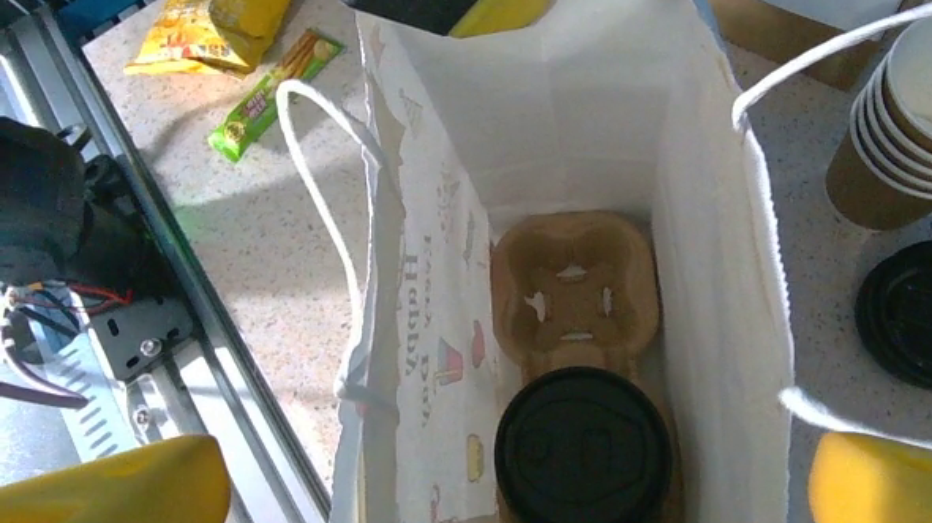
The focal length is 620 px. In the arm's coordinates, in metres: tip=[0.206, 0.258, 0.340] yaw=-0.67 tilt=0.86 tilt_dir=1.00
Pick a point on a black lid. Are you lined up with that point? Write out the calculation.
Black lid: at (585, 452)
Spot straight below the gripper: (568, 488)
Offset right in the image ≈ 0.009 m
Offset up in the image ≈ 0.016 m
Image right, in the arm's axes = (cos(yaw), sin(yaw)) = (cos(-0.67), sin(-0.67)) = (0.784, -0.621)
Image up, in the arm's axes = (-sin(yaw), cos(yaw)) = (0.621, 0.784)
Move = offset right · image right + offset up · image up = 0.009 · (0.784, -0.621) + 0.016 · (0.621, 0.784) = (0.017, 0.007) m
Target = tip + move = (0.206, 0.258) + (0.017, 0.007) = (0.223, 0.265) m
Length of the move = √(0.017² + 0.007²) = 0.018 m
Lined up (within 0.02 m)? 0.018 < 0.02, so yes
